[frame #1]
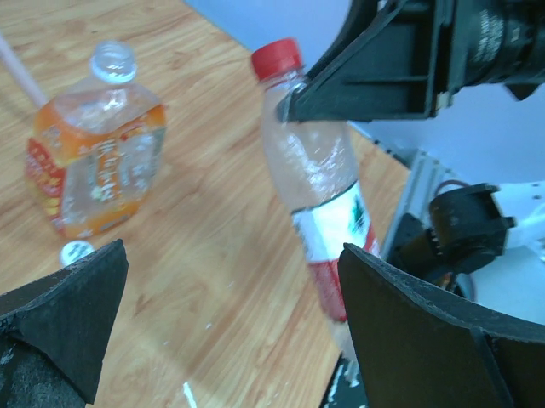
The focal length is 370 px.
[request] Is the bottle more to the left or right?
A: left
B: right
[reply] A
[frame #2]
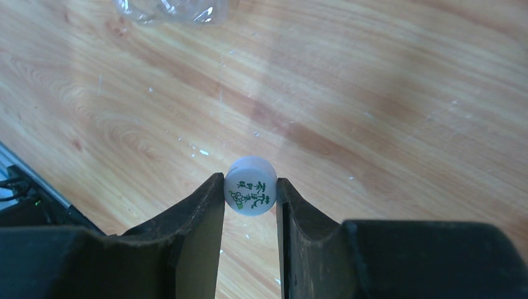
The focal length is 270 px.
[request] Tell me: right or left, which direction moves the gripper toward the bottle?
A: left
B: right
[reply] A
